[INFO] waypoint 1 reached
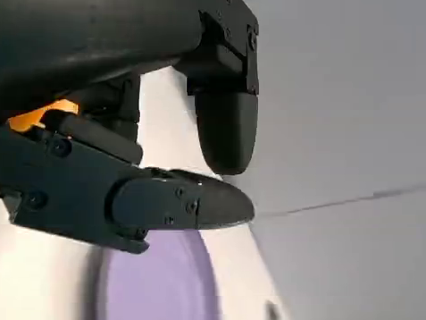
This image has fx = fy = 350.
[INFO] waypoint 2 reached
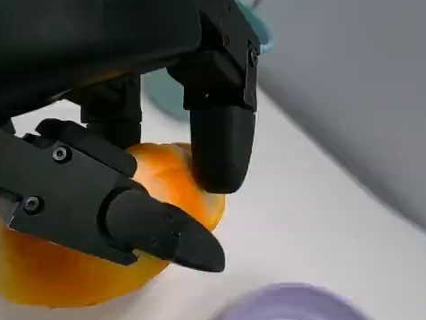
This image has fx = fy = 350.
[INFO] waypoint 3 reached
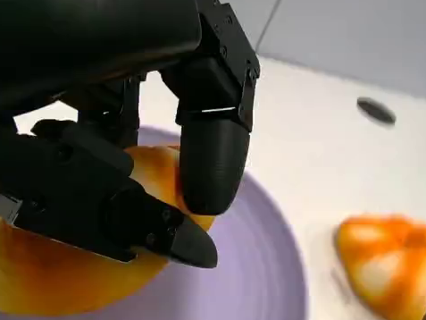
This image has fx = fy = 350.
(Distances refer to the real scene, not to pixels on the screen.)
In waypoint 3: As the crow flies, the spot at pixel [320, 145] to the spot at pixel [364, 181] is 51 millimeters.
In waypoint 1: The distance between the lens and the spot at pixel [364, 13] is 427 millimeters.
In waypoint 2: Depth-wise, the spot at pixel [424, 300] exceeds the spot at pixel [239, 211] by 47 millimeters.
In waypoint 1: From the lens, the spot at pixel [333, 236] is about 594 millimeters away.
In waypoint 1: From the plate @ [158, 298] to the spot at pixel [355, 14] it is 397 millimeters.
